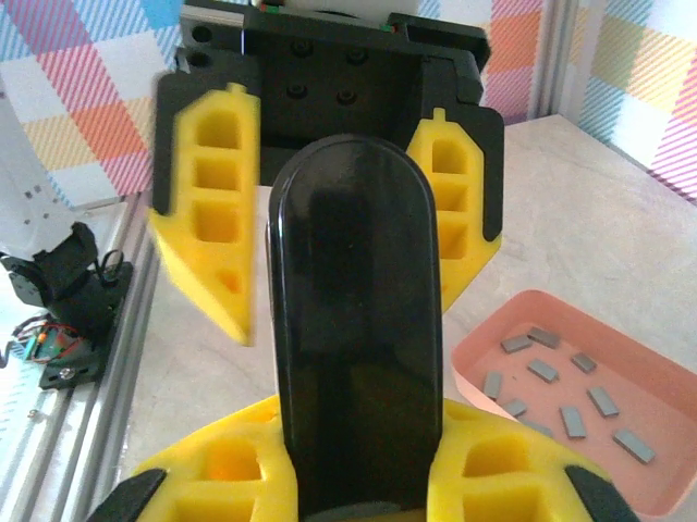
Input: Say how far the point at x=448, y=396 is from the point at x=231, y=241. (in centimetres)
Output: 33.7 cm
Input: distance from camera to the point at x=381, y=233? (in centimetres)
Output: 6.7 cm
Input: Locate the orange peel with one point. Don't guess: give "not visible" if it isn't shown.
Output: not visible
Input: At which pixel can you see a salmon tray, and how far away, in centimetres? Don't guess: give "not visible" if it isn't shown.
Output: x=643, y=381, 36.9 cm
